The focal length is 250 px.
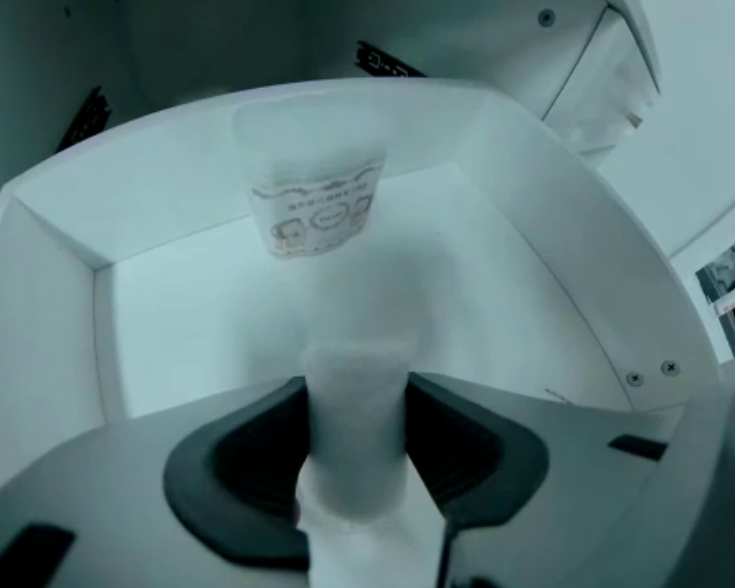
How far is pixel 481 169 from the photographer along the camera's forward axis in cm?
19.7

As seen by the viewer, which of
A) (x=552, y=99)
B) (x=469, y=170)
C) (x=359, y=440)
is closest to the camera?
(x=359, y=440)

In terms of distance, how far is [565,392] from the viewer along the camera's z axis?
0.15 meters

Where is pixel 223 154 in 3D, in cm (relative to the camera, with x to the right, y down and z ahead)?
(-7.9, -7.5, 11.0)

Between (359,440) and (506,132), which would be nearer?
(359,440)

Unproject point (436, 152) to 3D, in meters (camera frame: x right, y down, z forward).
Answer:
(0.063, -0.121, 0.193)

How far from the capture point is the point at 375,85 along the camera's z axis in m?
0.12

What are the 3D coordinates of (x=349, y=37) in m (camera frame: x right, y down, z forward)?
(-0.020, -0.380, 0.257)

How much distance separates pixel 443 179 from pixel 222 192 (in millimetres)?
181

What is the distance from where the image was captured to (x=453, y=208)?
194 mm

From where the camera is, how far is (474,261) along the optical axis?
0.18 meters

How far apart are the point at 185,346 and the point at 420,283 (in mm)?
151

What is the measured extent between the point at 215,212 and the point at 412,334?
150 millimetres

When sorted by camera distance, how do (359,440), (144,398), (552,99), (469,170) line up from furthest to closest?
1. (469,170)
2. (552,99)
3. (144,398)
4. (359,440)

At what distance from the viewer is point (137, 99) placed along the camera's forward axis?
9.41 inches

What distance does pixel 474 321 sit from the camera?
0.16 m

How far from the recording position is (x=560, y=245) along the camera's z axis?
6.69 inches

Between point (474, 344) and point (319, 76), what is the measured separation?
49.0 cm

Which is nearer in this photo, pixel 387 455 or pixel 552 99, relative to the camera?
pixel 387 455

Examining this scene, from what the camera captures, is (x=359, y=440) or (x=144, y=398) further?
(x=144, y=398)

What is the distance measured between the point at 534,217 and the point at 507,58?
0.14 m

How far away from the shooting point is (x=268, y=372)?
0.13m

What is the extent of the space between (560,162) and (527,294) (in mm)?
101
